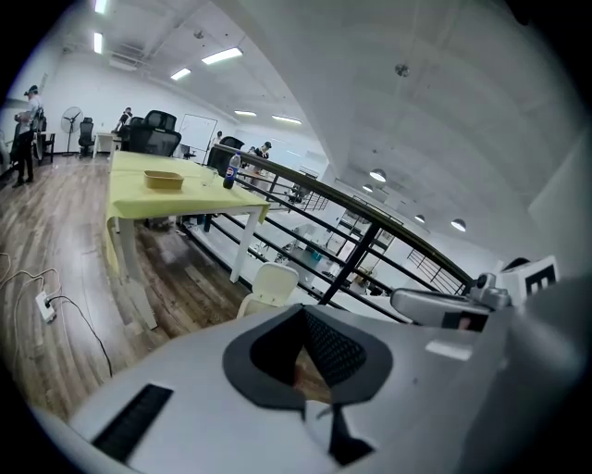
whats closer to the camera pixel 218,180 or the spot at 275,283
spot at 275,283
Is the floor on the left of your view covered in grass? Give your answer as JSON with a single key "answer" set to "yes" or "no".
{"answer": "no"}
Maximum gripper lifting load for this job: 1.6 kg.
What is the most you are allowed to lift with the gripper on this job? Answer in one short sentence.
The maximum lifting load is 1.6 kg.
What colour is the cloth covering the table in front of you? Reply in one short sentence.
The tablecloth is yellow.
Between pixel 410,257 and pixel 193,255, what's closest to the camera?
pixel 193,255
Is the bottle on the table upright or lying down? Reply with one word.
Upright
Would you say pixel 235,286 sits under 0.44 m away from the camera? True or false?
False.
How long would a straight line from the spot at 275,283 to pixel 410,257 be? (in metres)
7.454
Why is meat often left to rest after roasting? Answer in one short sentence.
Resting helps the meat keep more of its juices when it is cut.
